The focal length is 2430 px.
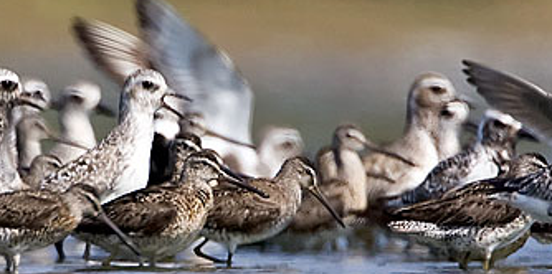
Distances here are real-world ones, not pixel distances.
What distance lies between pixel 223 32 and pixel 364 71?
7.02 feet

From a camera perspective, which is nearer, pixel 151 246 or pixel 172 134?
pixel 151 246

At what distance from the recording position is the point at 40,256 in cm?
1523

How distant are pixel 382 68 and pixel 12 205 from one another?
1572 centimetres

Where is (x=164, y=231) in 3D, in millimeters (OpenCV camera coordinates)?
(-635, 541, 13844)

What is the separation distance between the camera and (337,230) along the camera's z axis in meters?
16.0

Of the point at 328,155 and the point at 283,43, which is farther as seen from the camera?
the point at 283,43

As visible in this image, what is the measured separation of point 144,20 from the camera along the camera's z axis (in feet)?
60.3

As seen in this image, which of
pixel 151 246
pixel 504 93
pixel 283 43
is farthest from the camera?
pixel 283 43

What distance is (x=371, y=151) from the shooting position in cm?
1734

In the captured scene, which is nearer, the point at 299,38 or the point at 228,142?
the point at 228,142

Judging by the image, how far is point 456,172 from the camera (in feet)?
52.4

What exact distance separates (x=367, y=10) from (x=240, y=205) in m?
17.2

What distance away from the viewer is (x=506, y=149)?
16.2 meters

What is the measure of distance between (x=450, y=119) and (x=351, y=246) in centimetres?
210

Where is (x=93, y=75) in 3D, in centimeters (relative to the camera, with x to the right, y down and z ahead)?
(-215, -73, 2853)

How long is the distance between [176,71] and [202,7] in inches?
511

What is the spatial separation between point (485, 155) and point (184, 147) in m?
2.14

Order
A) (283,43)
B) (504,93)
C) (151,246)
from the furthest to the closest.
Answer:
(283,43) → (504,93) → (151,246)

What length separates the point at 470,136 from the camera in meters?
21.6

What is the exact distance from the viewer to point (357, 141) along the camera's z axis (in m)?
16.8

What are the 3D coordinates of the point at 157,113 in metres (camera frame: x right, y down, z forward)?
(-0.81, -0.16, 16.66)

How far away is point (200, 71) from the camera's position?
1807cm
